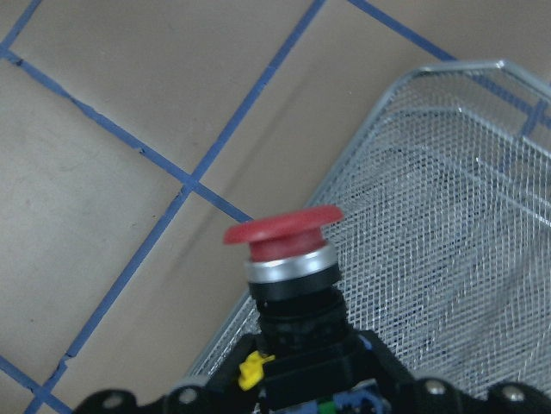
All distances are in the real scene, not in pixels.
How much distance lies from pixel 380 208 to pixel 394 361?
9.76 inches

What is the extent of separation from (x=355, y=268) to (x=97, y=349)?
0.820 ft

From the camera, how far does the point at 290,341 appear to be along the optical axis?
135 mm

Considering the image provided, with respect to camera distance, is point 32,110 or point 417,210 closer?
point 417,210

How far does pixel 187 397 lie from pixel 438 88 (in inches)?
14.43

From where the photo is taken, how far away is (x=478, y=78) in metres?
0.382

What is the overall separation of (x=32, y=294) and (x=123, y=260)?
9.3cm

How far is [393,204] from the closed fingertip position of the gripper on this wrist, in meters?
0.230

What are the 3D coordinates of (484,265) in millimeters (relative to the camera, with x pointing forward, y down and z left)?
(356, 52, -184)

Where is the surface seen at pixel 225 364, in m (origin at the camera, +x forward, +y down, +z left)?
(0.130, 0.051, 0.017)

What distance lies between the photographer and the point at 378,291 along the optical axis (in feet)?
1.168

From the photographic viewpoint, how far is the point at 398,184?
1.203 ft

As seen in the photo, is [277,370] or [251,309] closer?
[277,370]

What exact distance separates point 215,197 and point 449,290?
0.748 ft

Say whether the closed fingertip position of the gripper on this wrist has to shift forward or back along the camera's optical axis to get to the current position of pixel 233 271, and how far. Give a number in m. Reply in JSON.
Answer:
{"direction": "forward", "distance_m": 0.214}

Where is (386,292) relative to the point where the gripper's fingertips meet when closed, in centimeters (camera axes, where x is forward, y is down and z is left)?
(19.3, 1.8, -8.4)

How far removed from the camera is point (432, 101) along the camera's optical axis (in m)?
0.381

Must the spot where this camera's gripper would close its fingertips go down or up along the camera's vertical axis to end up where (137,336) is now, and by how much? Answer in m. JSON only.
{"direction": "down", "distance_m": 0.063}

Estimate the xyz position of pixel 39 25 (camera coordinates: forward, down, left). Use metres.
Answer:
(0.400, -0.182, 0.239)

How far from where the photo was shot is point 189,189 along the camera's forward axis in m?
0.382

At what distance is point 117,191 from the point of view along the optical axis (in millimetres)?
384

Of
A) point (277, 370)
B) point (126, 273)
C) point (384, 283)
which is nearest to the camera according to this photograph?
point (277, 370)

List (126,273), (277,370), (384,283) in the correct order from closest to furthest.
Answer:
(277,370) < (384,283) < (126,273)

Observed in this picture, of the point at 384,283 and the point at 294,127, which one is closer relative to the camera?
the point at 384,283

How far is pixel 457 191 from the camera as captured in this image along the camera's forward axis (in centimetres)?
36.8

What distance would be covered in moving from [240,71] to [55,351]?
31.8cm

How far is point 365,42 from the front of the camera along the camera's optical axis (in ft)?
1.273
